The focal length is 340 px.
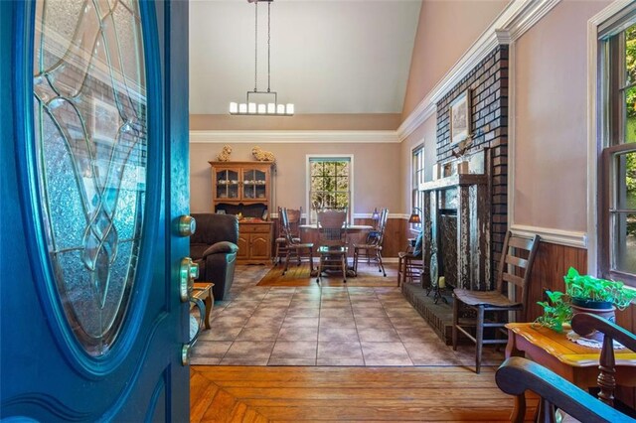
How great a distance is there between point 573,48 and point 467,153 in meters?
1.39

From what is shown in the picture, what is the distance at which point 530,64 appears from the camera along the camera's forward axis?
256cm

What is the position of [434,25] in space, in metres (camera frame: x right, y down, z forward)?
(1.66, -2.65, 4.80)

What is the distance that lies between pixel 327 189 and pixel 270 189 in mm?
1227

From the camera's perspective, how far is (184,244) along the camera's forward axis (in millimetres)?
975

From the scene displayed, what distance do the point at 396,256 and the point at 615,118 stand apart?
5431 mm

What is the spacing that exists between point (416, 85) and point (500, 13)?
3173mm

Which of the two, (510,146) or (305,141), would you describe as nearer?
(510,146)

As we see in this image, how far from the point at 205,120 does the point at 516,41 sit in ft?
20.5

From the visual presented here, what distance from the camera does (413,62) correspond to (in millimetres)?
6125

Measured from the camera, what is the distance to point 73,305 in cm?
54

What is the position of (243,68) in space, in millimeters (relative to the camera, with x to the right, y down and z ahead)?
(-1459, -2830, 6652)

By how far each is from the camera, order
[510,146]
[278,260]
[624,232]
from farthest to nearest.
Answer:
[278,260] → [510,146] → [624,232]

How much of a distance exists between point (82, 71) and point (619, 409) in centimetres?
268

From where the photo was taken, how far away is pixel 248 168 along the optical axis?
23.1 ft

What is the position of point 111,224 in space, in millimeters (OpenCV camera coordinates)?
(-406, 26, 664)

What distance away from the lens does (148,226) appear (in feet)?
2.54

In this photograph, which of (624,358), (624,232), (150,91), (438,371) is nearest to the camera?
(150,91)

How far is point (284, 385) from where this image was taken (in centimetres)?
218

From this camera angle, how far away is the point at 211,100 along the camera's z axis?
7227 millimetres

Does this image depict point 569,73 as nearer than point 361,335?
Yes

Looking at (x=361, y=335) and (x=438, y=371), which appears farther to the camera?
(x=361, y=335)

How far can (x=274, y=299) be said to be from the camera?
4203 millimetres
